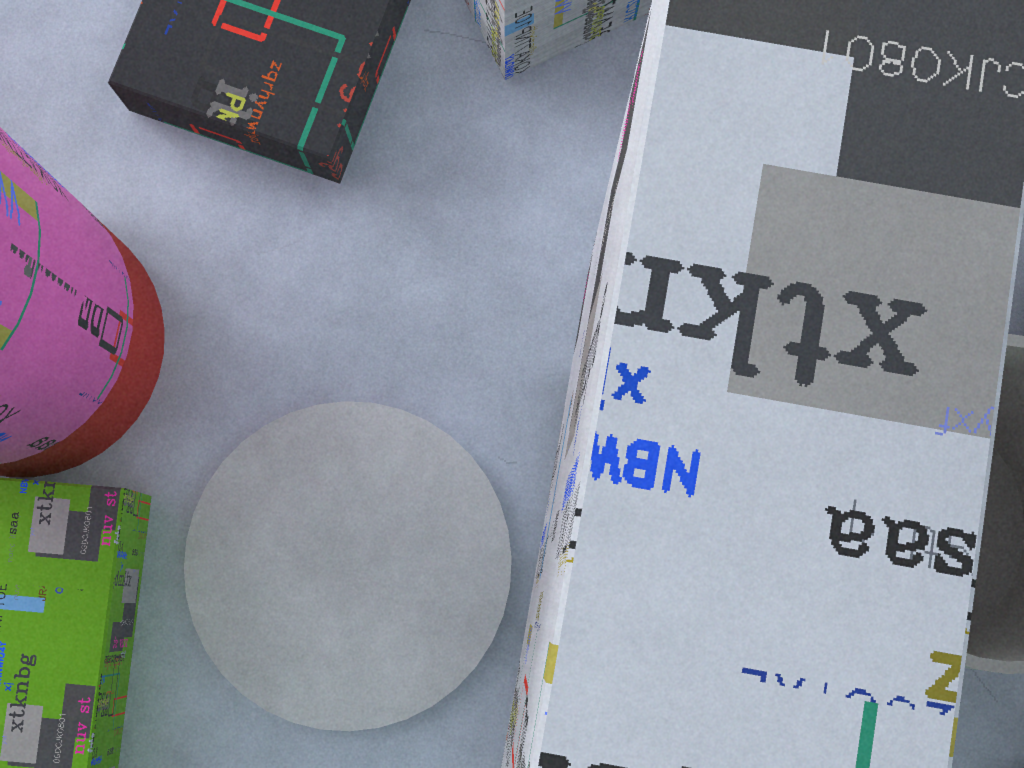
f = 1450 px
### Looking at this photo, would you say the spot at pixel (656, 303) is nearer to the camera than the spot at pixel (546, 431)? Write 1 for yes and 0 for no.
1

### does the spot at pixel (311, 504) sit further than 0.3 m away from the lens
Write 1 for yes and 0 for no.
1

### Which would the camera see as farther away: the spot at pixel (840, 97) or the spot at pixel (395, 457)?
spot at pixel (395, 457)

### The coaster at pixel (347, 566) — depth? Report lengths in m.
0.454

